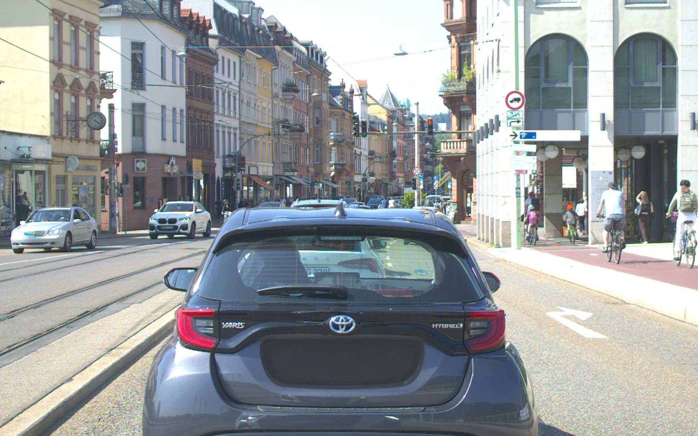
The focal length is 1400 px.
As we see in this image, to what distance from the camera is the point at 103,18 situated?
72904 mm

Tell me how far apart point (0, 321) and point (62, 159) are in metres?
50.3

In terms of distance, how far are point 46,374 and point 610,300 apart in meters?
12.4

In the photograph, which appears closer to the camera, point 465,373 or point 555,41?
point 465,373

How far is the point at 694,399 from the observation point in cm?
1116

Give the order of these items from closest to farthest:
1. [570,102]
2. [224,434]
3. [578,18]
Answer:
[224,434], [570,102], [578,18]

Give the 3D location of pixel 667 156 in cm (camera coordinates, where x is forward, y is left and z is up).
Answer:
(5039, -1147, 218)

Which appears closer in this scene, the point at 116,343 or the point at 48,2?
the point at 116,343

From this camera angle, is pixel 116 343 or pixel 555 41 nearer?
pixel 116 343

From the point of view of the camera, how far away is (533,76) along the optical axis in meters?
44.8

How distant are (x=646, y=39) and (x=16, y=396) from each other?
123 ft

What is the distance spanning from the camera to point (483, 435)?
5.87 m

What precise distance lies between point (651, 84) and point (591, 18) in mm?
2872

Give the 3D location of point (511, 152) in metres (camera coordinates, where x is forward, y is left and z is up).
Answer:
(47.76, -5.53, 2.22)

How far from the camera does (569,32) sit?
4487cm

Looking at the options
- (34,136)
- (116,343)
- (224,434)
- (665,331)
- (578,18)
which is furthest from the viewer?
(34,136)

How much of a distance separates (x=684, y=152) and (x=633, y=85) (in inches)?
224

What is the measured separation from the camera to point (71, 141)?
6770 cm

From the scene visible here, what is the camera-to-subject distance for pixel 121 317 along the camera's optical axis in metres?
17.4

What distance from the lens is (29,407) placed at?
9.72 m

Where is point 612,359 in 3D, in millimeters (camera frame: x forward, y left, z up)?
(13976, -2633, -1401)

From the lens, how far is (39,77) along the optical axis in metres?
66.6

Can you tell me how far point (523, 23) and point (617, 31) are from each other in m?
2.98
